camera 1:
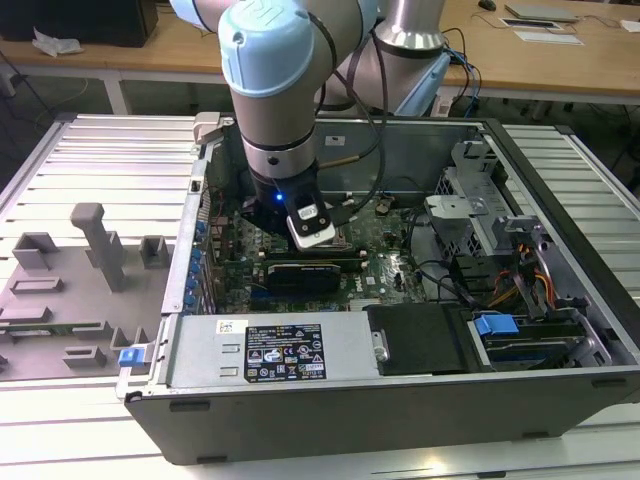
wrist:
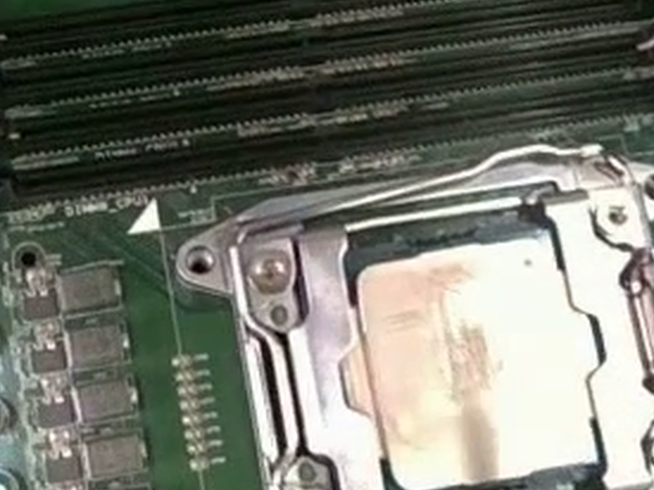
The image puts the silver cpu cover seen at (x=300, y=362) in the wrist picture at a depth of 17.6 centimeters.
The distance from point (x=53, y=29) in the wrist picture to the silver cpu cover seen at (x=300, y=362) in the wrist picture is 8.1 centimeters.
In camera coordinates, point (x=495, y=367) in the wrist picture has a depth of 17.9 centimeters.
